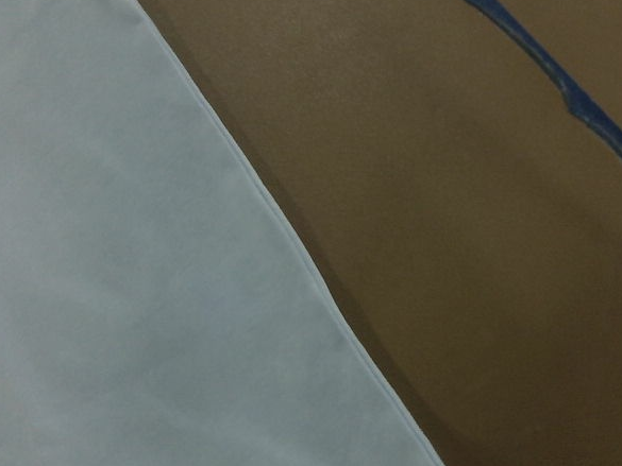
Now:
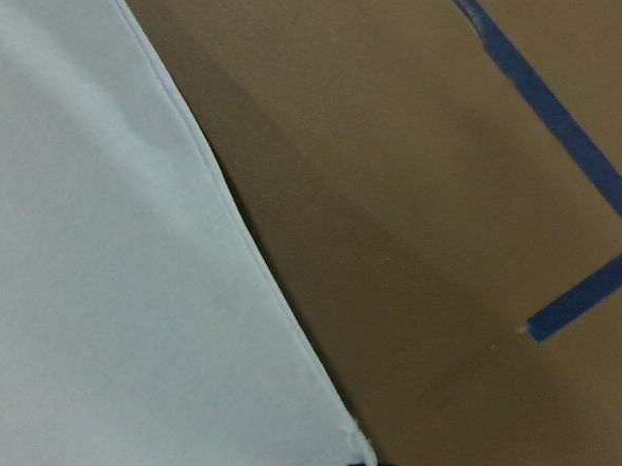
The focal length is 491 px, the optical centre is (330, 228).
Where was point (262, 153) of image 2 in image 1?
[390, 299]
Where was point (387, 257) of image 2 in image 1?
[539, 426]
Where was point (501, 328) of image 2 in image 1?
out of view
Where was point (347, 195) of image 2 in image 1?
[489, 351]
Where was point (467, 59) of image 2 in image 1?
out of view
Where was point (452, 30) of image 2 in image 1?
[603, 170]
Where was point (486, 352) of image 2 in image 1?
out of view
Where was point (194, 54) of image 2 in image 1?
[315, 189]
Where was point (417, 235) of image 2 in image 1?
[574, 402]
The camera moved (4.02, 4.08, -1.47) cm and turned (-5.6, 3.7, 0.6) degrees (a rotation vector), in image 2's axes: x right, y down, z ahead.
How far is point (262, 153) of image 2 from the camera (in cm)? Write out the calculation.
Same point in image 1: (390, 299)
Lens distortion: small
Without the rotation = (390, 299) rotated by (5.6, -3.7, -0.6) degrees = (358, 250)
Parallax in y = 250 - 153 = 97 px
Pixels from centre = 250 - 228 = 22 px
Depth = (focal length * move down - pixels from centre * move ahead) / parallax = (491 * 4.08 - 22 * (-1.47)) / 97 = (2003.28 - (-32.34)) / 97 = 2035.62 / 97 = 21.0 cm
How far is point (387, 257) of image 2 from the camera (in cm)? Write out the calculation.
Same point in image 1: (539, 426)
Lens distortion: small
Without the rotation = (539, 426) rotated by (5.6, -3.7, -0.6) degrees = (498, 366)
Parallax in x = 498 - 387 = 111 px
Pixels from centre = 498 - 330 = 168 px
Depth = (focal length * move right - pixels from centre * move ahead) / parallax = (491 * 4.02 - 168 * (-1.47)) / 111 = (1973.82 - (-246.96)) / 111 = 2220.78 / 111 = 20.0 cm
